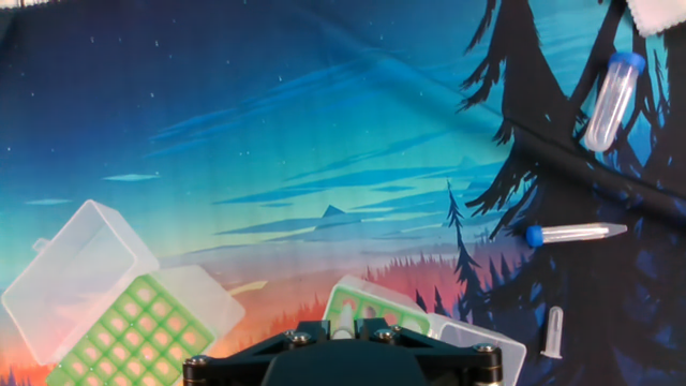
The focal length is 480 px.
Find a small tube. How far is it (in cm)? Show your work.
Location: (627, 62)
Edges: (590, 149), (631, 53)
Size in the image = √((631 - 590)² + (149 - 53)²) = 104 px
True size ≈ 10.8 cm
Distance from the camera = focal length · true size / size in the image = 480 · 10.8 / 104 = 49.8 cm
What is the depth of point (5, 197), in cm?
55.6
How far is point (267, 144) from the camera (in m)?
0.55
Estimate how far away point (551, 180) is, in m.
0.53
